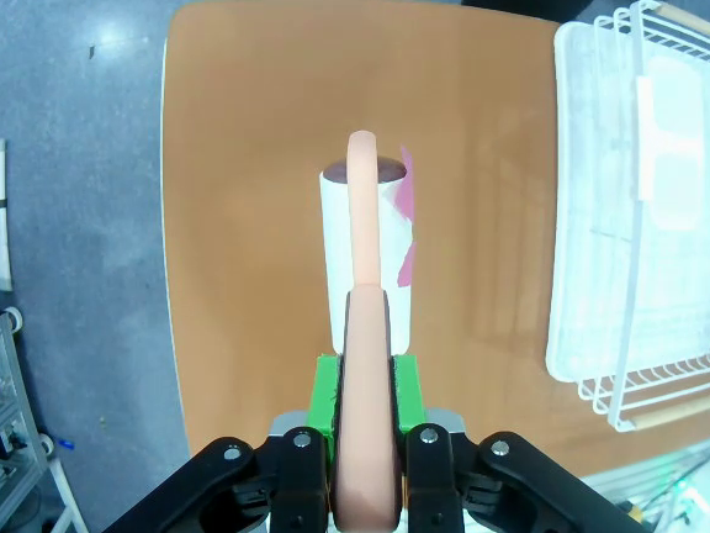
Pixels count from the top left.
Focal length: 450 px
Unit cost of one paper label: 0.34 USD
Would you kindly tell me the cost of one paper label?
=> 0.34 USD
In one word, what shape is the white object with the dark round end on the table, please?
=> Cylinder
what depth is point (424,339) at
=> 18.8 inches.
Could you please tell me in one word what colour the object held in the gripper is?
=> Pink
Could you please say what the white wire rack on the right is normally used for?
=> Holding or draining dishes
